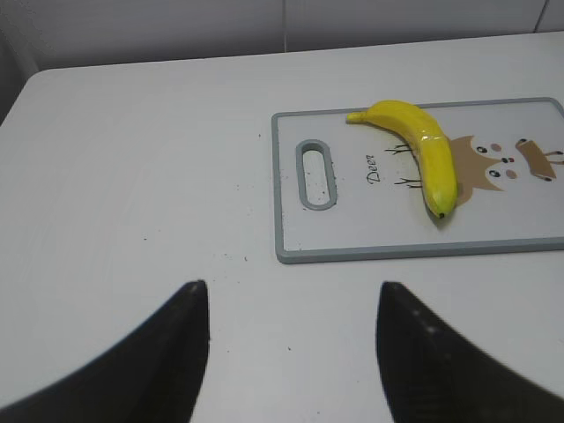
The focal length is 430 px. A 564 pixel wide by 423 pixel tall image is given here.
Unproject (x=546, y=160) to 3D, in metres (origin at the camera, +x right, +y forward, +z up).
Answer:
(0.284, 0.473, 0.041)

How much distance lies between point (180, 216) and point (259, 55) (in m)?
0.324

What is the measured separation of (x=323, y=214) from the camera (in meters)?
0.441

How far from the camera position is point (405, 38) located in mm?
678

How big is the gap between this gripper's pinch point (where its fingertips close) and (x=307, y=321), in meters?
0.261

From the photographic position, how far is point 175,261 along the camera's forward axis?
0.416 metres

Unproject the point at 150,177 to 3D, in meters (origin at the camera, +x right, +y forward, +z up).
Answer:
(-0.154, 0.495, 0.024)

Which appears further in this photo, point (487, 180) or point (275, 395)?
point (487, 180)

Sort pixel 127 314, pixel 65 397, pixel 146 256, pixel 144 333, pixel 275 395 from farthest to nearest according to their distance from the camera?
pixel 146 256 > pixel 127 314 > pixel 275 395 > pixel 144 333 > pixel 65 397

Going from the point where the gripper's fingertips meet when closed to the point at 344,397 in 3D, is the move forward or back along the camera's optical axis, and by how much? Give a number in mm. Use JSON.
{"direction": "forward", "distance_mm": 208}

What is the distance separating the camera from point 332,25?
2.172 ft

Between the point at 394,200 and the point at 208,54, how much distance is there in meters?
0.412

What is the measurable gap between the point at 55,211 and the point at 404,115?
15.62 inches

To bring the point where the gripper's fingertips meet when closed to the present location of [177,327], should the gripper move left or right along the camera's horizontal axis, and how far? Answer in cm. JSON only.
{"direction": "left", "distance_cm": 2.5}

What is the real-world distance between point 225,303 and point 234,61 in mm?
404

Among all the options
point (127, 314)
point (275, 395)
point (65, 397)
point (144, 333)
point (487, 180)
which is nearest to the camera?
point (65, 397)

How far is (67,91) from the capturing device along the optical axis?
61.7 cm

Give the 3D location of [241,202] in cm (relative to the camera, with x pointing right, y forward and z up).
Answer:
(-4.7, 46.4, -0.4)

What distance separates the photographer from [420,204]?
0.443 metres

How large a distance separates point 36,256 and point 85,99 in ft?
0.868

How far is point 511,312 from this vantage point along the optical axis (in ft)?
1.212

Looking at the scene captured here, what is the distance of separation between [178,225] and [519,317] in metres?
0.325

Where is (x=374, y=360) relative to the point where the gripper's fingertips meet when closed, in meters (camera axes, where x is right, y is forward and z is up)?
(0.068, 0.225, -0.096)

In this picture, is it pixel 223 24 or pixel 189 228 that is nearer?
pixel 189 228

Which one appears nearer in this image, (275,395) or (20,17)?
(275,395)

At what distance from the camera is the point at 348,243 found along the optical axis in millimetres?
415

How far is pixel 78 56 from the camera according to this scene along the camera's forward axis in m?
0.694
